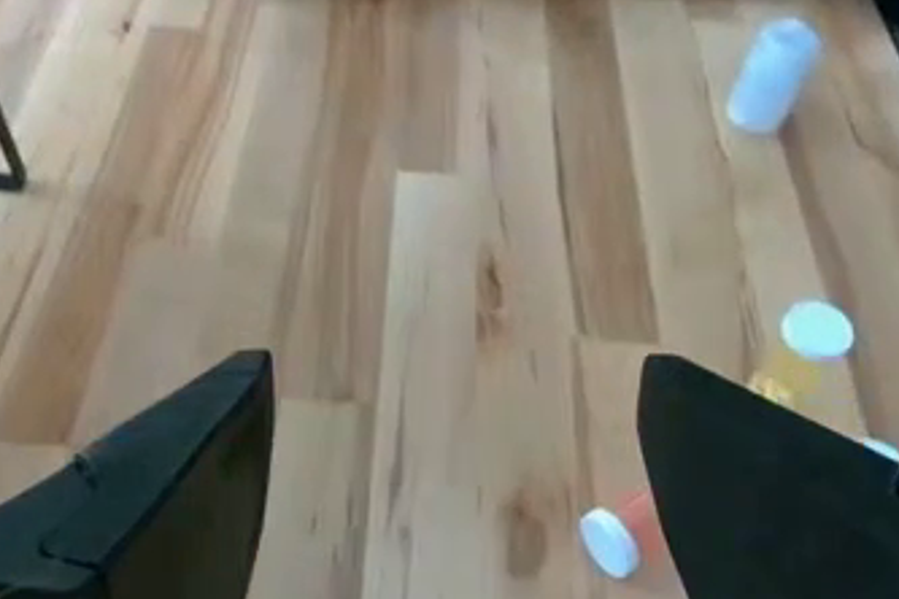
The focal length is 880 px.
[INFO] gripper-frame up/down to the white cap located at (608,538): 16.9 cm down.
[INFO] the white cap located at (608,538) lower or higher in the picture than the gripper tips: Lower.
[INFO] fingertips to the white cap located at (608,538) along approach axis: 18.5 cm.
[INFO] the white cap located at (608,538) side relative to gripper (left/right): Right.
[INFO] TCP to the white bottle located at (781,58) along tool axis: 38.1 cm.
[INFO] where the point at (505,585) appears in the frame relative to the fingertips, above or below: Below.
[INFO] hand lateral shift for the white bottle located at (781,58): 19.7 cm right.
